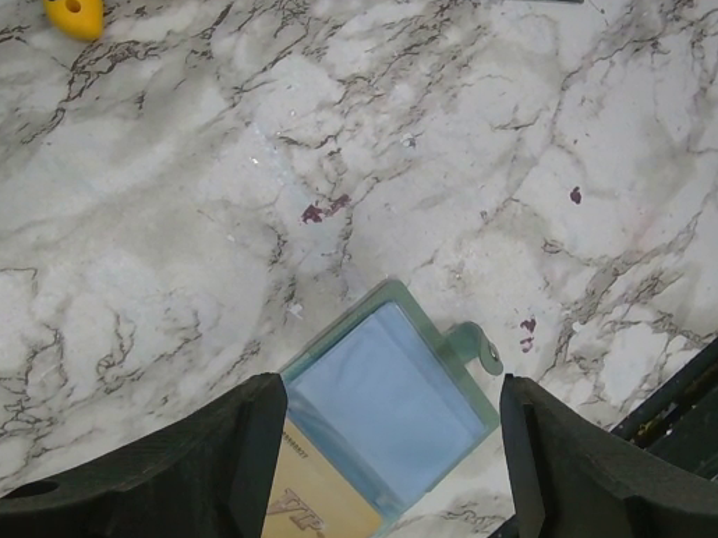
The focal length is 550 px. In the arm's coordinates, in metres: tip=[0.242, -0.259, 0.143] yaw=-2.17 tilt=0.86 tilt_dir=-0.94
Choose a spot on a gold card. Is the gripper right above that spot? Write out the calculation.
Gold card: pixel (319, 521)
Going straight down, the gripper lands at: (307, 339)
Gap right in the image: about 0.003 m
Gap up in the image: about -0.090 m
Image right, in the arm's axes = (cos(yaw), sin(yaw)) = (cos(-2.17), sin(-2.17)) = (-0.564, -0.826)
Image up, in the arm's axes = (-sin(yaw), cos(yaw)) = (0.826, -0.564)
Move = gap right * image right + gap up * image up = 0.003 * (-0.564, -0.826) + (-0.090) * (0.826, -0.564) = (-0.076, 0.048) m
Target = tip + move = (0.242, -0.259) + (-0.076, 0.048) = (0.166, -0.211) m
Length of the move = sqrt((-0.076)^2 + 0.048^2) = 0.090 m
Lined up (within 0.02 m)? 0.090 >= 0.02, so no
